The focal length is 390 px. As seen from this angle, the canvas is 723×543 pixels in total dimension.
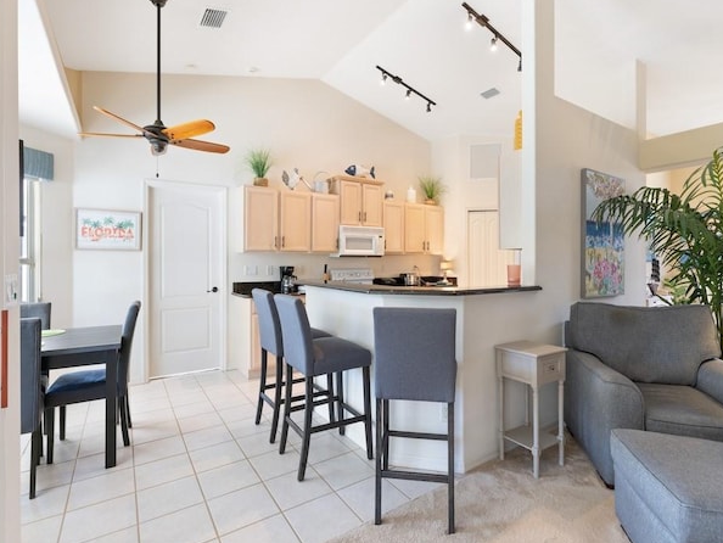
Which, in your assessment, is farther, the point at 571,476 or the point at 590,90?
the point at 590,90

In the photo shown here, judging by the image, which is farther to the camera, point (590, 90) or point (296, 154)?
point (296, 154)

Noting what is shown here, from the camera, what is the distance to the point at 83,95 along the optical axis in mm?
3973

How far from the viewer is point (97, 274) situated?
13.5 ft

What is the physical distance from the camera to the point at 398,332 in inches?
79.7

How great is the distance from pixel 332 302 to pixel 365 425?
0.97 m

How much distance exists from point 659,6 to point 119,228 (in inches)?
208

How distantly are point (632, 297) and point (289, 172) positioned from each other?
4.12 meters

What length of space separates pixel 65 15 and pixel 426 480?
4.05 metres

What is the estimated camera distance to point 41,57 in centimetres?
244

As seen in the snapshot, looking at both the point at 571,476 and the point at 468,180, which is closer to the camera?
the point at 571,476

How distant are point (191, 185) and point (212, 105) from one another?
978 millimetres

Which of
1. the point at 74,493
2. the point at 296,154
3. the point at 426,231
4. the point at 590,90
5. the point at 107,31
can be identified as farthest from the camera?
the point at 426,231

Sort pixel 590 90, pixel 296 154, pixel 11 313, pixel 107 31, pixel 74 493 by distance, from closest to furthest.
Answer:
pixel 11 313, pixel 74 493, pixel 107 31, pixel 590 90, pixel 296 154

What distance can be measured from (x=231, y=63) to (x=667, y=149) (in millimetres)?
4473

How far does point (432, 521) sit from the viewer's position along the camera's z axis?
1.95 m

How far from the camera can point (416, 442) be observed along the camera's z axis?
2476 millimetres

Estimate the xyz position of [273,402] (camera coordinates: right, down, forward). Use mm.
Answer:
(-661, 983, 2983)

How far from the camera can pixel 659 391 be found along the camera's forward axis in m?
2.43

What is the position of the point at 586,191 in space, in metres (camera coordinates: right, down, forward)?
(1.84, -0.65, 3.16)

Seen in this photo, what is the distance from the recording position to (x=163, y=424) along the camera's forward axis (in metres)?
3.21

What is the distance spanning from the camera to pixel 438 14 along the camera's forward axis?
3734 mm

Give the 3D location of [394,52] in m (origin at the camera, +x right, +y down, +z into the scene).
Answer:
(0.39, -2.51, 4.45)
